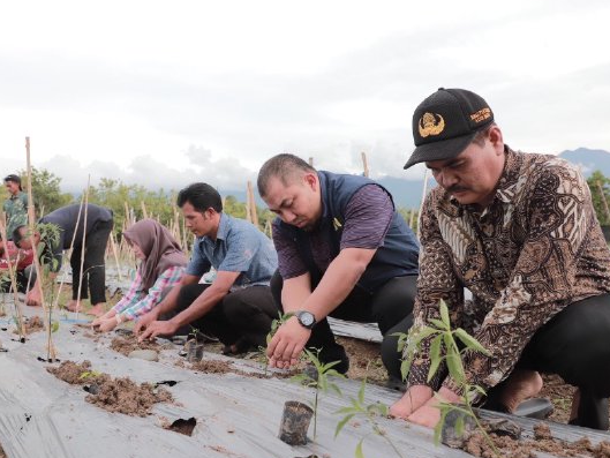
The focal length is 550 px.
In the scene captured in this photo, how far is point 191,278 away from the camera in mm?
3726

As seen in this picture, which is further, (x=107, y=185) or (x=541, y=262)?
(x=107, y=185)

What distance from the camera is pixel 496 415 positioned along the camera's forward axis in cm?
163

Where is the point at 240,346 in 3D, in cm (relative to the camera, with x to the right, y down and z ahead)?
(-42, 76, 361)

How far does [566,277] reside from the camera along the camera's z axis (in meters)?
1.54

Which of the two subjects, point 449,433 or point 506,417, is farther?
point 506,417

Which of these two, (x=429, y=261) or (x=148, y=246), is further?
(x=148, y=246)

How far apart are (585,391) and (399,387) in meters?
0.77

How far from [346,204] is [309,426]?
1.07 m

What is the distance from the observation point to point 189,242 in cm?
1321

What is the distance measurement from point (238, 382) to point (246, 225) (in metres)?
1.41

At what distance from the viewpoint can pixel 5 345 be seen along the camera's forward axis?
127 inches

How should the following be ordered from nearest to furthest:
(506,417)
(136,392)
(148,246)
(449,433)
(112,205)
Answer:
(449,433) < (506,417) < (136,392) < (148,246) < (112,205)

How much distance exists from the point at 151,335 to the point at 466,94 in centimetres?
244

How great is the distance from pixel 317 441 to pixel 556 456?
0.59m

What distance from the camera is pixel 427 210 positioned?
75.9 inches

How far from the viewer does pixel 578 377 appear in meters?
1.72

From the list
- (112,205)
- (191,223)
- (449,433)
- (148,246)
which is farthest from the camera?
(112,205)

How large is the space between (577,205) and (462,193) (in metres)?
0.31

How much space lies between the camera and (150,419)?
1738 millimetres

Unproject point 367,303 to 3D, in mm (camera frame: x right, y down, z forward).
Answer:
(304, 366, 2707)

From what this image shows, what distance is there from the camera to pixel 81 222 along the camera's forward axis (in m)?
5.56

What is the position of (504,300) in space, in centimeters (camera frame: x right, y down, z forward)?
(56, 20, 155)
